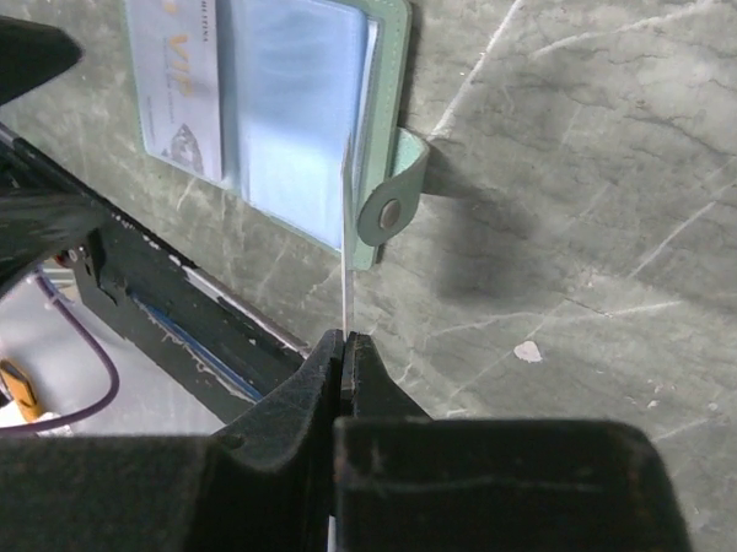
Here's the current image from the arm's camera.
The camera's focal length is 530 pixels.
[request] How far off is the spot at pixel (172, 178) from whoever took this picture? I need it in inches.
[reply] Somewhere near 11.8 inches.
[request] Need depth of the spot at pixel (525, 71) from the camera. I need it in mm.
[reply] Around 155 millimetres.
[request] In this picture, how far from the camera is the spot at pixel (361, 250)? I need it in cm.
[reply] Looks like 22.4 centimetres.
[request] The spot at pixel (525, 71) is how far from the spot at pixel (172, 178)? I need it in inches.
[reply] Roughly 8.4 inches in a straight line.
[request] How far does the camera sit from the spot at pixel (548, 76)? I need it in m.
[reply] 0.152 metres or so.
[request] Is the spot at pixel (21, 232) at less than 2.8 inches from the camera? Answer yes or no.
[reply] No.
